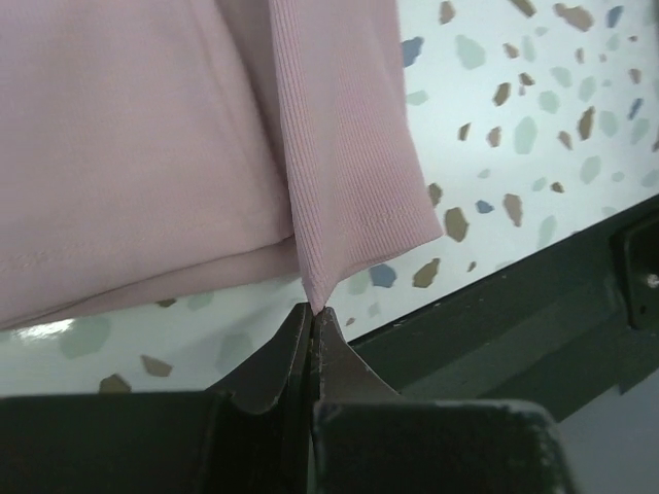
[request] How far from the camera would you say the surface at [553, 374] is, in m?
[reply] Maybe 0.249 metres.
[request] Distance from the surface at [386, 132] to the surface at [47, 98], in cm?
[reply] 12.7 centimetres
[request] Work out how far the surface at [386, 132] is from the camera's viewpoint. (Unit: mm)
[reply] Maybe 172 millimetres.
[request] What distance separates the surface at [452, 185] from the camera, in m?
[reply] The surface at [452, 185] sits about 0.208 metres away.
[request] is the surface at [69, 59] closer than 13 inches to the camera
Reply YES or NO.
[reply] YES.
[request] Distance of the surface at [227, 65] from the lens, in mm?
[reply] I'd say 157 millimetres.
